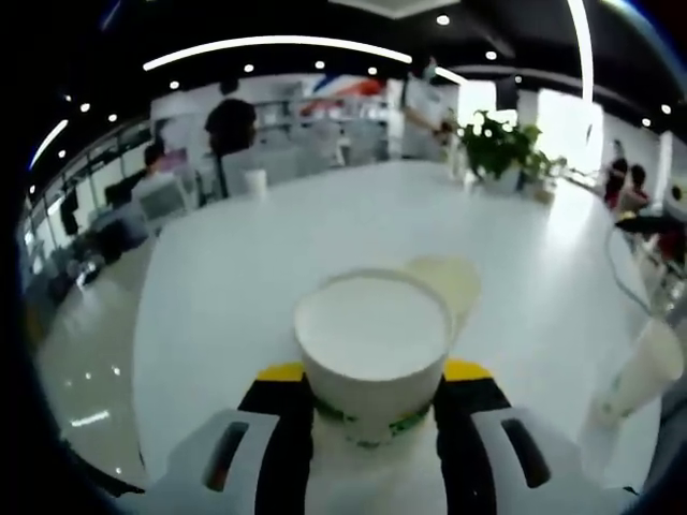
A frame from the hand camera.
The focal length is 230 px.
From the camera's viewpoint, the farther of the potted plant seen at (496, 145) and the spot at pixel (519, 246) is the potted plant seen at (496, 145).
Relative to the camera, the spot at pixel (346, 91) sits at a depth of 4.292 m.
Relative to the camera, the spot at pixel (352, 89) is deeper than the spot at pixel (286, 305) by 4.065 m.
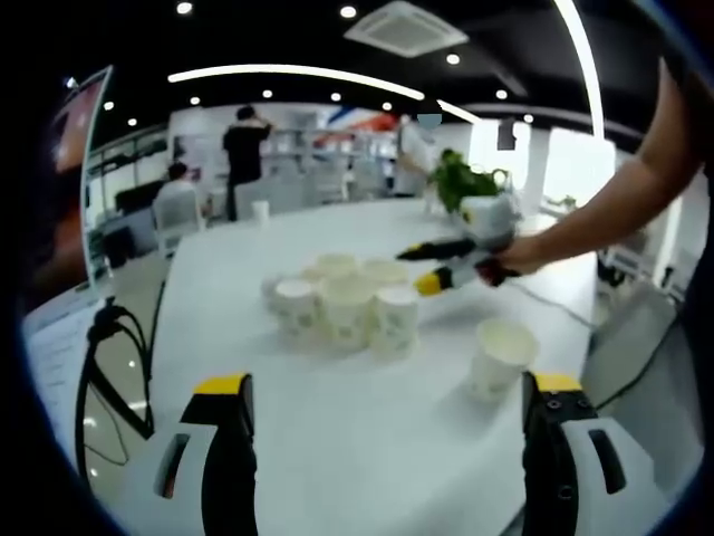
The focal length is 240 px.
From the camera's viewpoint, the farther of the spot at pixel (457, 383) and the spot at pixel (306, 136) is the spot at pixel (306, 136).
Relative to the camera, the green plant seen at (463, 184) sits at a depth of 0.816 m.
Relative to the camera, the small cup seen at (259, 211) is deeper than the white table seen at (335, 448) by 0.657 m.
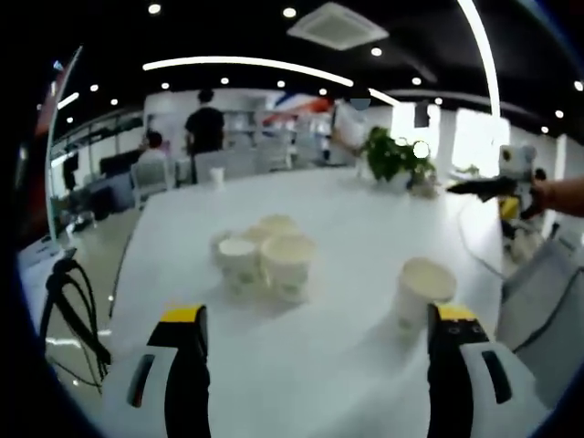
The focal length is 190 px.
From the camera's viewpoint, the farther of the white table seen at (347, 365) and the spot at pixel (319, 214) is the spot at pixel (319, 214).
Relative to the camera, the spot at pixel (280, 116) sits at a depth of 4.830 m.
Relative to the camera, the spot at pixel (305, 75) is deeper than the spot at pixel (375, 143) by 3.695 m.
